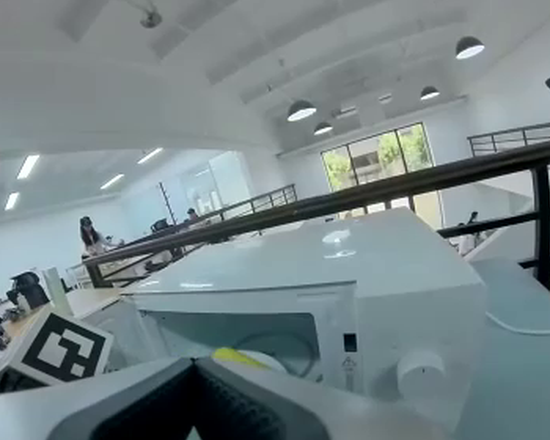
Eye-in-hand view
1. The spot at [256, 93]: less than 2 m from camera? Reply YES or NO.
NO.
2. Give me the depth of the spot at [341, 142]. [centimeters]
660.6
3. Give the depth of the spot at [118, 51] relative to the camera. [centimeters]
260.1
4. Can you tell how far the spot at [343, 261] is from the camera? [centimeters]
25.3
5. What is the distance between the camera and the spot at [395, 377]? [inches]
7.0
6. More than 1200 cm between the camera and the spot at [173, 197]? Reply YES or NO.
NO.
